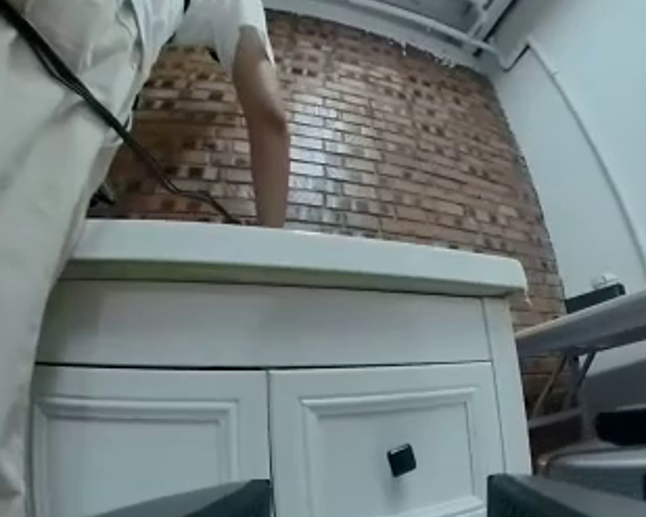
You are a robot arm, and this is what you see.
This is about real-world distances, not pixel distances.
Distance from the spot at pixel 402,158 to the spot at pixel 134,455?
108.5 centimeters.

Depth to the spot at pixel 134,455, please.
24.7 centimeters.

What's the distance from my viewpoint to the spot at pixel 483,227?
102.1 centimeters.

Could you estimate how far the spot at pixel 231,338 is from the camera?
31.2 centimeters.

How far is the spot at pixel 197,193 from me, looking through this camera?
86.1 centimeters.

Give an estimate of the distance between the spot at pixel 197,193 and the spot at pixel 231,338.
65.6 centimeters.

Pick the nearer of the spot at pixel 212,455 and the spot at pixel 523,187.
The spot at pixel 212,455.

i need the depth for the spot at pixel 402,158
107.5 centimeters.

